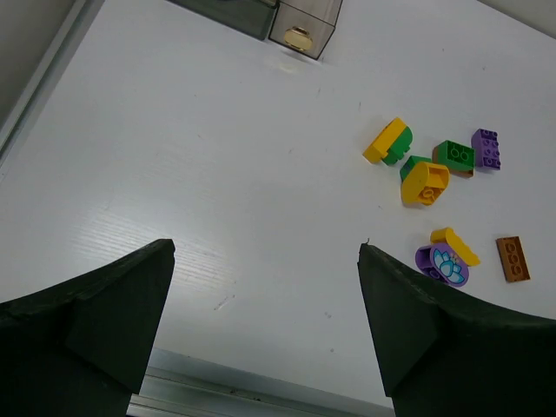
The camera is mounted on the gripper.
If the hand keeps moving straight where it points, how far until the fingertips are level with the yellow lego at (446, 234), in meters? 0.176 meters in the pointing direction.
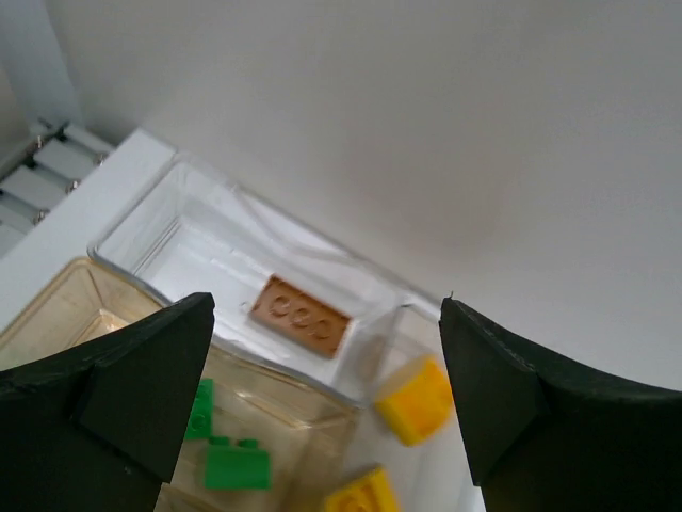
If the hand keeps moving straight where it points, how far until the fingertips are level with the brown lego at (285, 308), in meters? 0.070 meters in the pointing direction.
